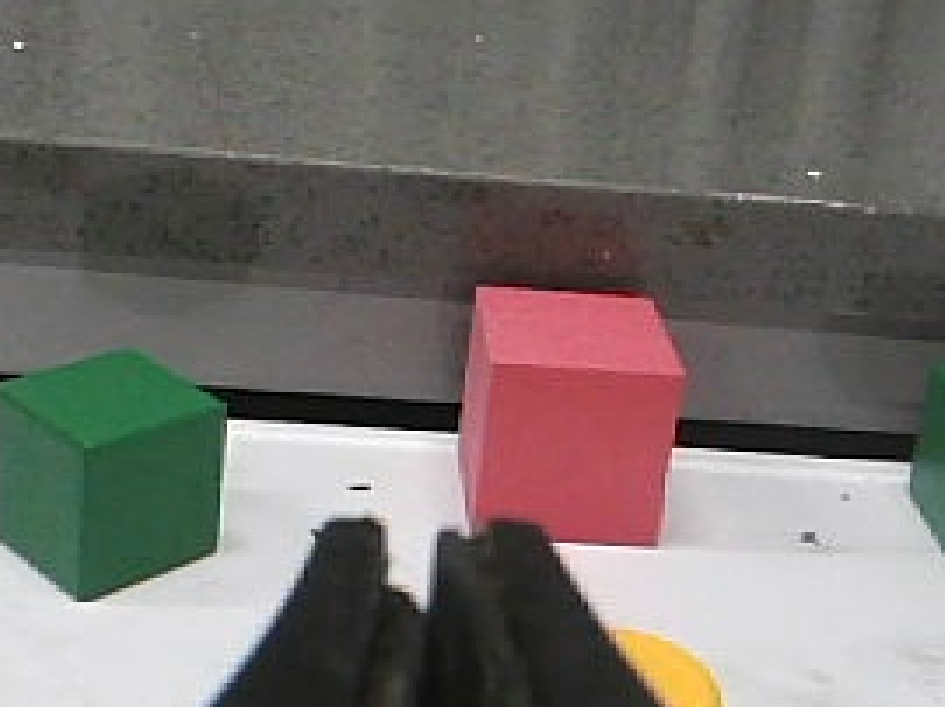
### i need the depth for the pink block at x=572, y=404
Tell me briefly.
515 millimeters.

